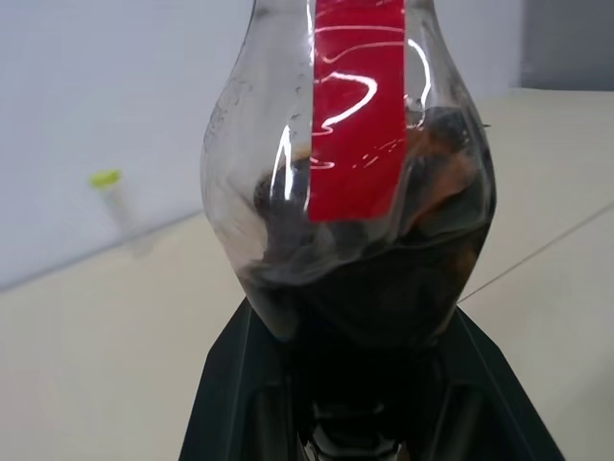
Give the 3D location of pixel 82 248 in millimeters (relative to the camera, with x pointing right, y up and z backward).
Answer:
(-293, -20, -491)

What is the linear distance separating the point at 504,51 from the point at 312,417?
3.095 feet

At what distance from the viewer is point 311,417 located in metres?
0.07

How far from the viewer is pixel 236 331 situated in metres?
0.07

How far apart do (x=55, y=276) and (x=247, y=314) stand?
20.42 inches

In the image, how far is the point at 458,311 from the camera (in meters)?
0.07

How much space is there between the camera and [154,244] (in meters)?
0.49

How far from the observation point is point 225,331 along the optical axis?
69 mm

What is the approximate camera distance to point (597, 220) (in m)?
0.34

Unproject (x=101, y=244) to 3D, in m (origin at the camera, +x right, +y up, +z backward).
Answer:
(-0.273, -0.016, -0.500)

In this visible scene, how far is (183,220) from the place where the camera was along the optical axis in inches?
21.12

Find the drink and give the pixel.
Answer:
(374,289)

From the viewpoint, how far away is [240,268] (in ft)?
0.21

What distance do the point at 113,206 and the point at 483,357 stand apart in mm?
507
